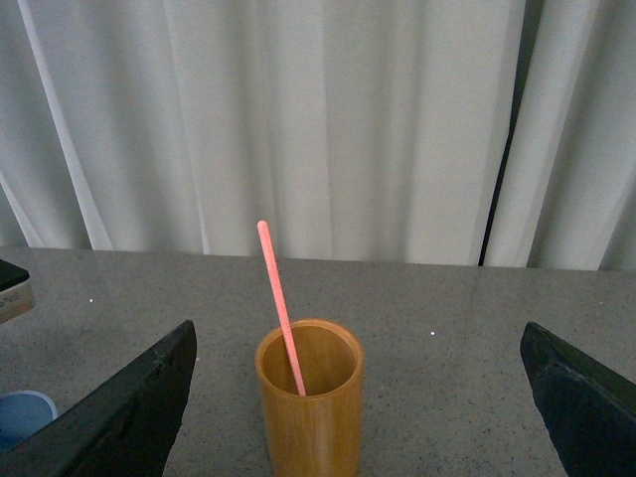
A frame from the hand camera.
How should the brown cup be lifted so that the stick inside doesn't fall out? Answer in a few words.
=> Keep it upright
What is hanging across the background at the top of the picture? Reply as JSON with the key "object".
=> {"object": "curtain"}
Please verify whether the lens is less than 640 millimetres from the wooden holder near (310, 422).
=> yes
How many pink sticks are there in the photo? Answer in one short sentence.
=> There is one pink stick.
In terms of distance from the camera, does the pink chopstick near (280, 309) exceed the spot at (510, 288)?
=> no
